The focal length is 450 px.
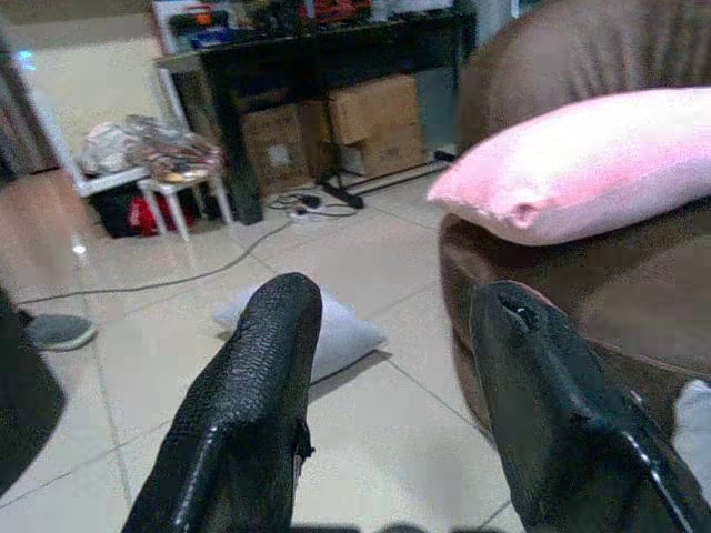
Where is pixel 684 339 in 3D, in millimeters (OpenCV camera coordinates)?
(317, 70, 441)

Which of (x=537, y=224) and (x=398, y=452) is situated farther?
(x=398, y=452)

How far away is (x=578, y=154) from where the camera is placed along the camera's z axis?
19.29 inches

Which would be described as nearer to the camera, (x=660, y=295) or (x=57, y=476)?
(x=660, y=295)

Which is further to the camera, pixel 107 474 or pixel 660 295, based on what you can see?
pixel 107 474

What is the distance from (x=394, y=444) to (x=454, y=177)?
0.511 m

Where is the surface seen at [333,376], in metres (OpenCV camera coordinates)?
(-0.063, 0.249, 1.030)

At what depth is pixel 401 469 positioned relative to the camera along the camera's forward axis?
2.631 ft

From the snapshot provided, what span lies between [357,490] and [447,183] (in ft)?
1.768

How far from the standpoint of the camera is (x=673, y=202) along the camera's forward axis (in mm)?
529

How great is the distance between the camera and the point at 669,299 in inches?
18.44

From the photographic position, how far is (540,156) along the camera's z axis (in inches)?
19.84

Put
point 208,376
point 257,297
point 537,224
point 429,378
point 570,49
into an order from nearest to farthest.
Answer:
point 208,376
point 257,297
point 537,224
point 570,49
point 429,378

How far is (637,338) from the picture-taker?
466 mm

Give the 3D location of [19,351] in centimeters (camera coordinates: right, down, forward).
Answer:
(-74.1, 18.1, 96.8)

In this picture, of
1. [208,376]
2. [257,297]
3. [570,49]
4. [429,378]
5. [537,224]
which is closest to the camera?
[208,376]

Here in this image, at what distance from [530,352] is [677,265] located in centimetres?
53.3

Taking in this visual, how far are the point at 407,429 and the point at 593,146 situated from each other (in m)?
0.609

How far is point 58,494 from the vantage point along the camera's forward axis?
86.6 cm

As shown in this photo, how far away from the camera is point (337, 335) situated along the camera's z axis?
983 mm

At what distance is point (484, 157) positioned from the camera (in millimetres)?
590

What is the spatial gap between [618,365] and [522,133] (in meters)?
0.298

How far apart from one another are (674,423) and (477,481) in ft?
1.326
